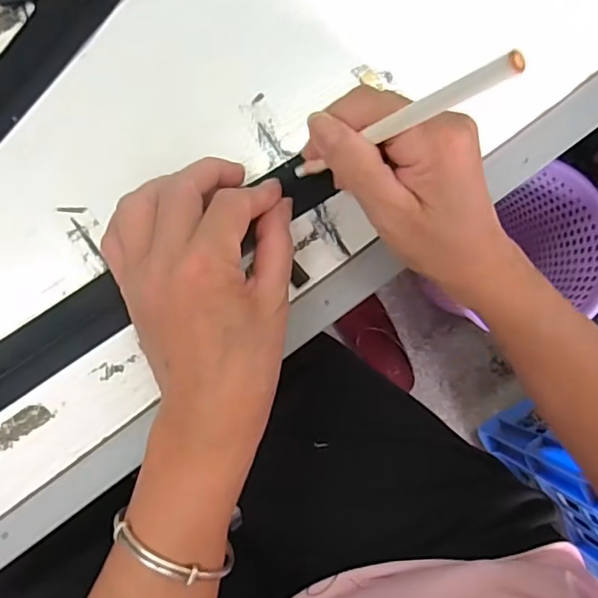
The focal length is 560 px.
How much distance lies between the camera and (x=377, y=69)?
323 mm

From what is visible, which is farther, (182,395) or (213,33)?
(213,33)

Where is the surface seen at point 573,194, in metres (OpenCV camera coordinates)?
(0.427, -0.162, 0.844)

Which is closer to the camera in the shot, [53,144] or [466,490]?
[53,144]

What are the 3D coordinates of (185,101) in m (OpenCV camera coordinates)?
(-0.064, -0.112, 0.310)

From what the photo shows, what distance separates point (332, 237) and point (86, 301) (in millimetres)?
139

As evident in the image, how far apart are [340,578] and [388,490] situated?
2.82 inches

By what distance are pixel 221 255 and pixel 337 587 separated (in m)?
0.237

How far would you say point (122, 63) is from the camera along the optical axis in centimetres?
30.7

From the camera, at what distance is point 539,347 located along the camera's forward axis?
11.77 inches

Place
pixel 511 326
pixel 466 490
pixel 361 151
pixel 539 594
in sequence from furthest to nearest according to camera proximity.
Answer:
pixel 466 490, pixel 539 594, pixel 511 326, pixel 361 151

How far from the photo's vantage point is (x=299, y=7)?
324 millimetres

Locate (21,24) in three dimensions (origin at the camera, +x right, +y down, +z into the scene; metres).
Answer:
(-0.154, -0.152, 0.304)

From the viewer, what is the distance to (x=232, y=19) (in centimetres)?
32.0

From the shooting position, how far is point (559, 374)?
0.998ft

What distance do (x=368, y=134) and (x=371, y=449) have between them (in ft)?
0.825

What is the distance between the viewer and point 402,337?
3.489ft

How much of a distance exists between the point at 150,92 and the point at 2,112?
0.079m

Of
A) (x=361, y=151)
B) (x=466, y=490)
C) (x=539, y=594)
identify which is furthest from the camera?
(x=466, y=490)

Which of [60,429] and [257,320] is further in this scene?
[60,429]

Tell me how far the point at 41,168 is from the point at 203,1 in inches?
5.24

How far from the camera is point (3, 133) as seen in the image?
0.986 ft

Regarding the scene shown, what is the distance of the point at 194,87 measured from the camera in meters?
0.312
